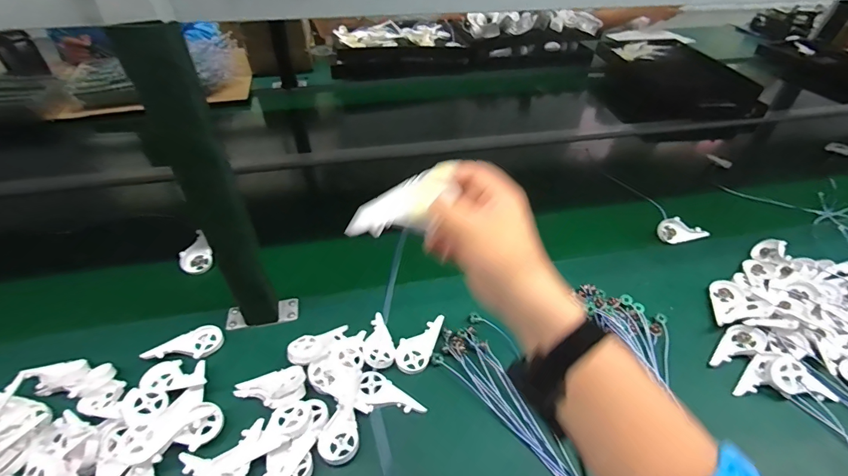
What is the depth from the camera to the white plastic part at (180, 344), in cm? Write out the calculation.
Opposite edges: (142, 358), (218, 327)
Actual size across the line of sight: about 11.2 cm
Apparent size = sqrt((218 - 142)^2 + (358 - 327)^2) = 82 px
Focal length: about 400 px
Distance from the camera = focal length * actual size / apparent size = 400 * 11.2 / 82 = 54.6 cm
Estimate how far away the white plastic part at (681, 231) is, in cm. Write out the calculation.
Opposite edges: (661, 240), (707, 231)
Actual size across the line of sight: about 8.9 cm
Apparent size = sqrt((707 - 661)^2 + (240 - 231)^2) = 47 px
Distance from the camera = focal length * actual size / apparent size = 400 * 8.9 / 47 = 75.7 cm
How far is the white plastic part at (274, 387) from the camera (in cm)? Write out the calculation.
Opposite edges: (234, 396), (305, 372)
Actual size across the line of sight: about 9.2 cm
Apparent size = sqrt((305 - 234)^2 + (396 - 372)^2) = 75 px
Distance from the camera = focal length * actual size / apparent size = 400 * 9.2 / 75 = 49.1 cm
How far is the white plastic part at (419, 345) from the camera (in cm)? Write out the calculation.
Opposite edges: (438, 315), (414, 374)
Actual size across the line of sight: about 8.7 cm
Apparent size = sqrt((438 - 414)^2 + (374 - 315)^2) = 64 px
Distance from the camera = focal length * actual size / apparent size = 400 * 8.7 / 64 = 54.4 cm
